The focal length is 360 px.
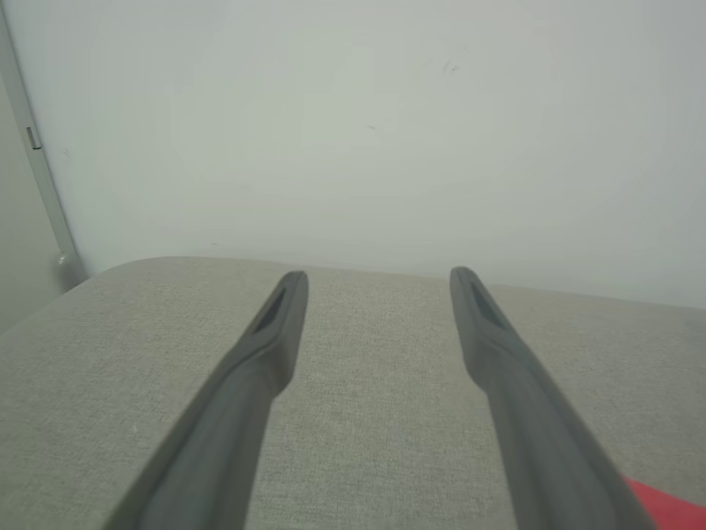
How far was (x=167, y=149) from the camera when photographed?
0.623 meters

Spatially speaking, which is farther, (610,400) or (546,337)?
(546,337)

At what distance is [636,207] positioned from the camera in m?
0.531

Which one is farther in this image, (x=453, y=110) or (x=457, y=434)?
(x=453, y=110)

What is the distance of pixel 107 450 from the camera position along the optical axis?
0.244 metres

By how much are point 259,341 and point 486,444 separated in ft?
0.727

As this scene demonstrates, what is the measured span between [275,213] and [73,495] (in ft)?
1.573

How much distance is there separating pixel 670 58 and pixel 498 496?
23.62 inches

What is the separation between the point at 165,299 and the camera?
0.404 metres

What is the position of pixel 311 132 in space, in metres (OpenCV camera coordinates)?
(-0.064, -0.208, 0.567)

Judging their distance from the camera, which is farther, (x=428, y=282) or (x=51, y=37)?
(x=51, y=37)

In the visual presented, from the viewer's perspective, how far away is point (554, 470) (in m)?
0.051

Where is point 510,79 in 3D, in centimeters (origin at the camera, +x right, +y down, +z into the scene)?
(22.4, -26.7, 48.4)

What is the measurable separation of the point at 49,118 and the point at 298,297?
77.1 cm

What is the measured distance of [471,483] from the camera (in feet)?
0.721

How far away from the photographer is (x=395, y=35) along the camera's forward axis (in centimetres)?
48.7

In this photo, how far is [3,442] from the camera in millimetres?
251

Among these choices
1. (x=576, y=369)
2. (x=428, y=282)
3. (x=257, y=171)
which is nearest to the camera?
(x=576, y=369)

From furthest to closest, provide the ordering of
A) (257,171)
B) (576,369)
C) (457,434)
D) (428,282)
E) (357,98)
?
1. (257,171)
2. (357,98)
3. (428,282)
4. (576,369)
5. (457,434)

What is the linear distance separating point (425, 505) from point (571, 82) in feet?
1.806

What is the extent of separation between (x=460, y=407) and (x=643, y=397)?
16.2cm

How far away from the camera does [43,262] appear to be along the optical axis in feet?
2.251

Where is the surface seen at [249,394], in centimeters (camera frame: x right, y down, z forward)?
(-2.0, 2.5, 7.4)
